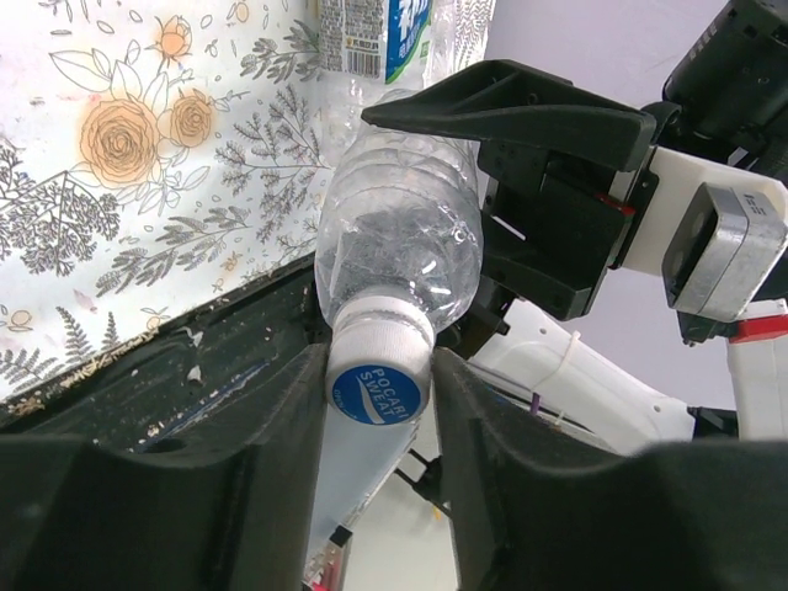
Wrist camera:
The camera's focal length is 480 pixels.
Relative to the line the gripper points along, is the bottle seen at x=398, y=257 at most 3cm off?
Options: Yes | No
Yes

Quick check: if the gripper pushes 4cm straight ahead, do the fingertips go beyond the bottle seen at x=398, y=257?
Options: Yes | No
Yes

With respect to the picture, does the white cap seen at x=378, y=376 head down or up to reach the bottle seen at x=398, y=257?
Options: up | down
up

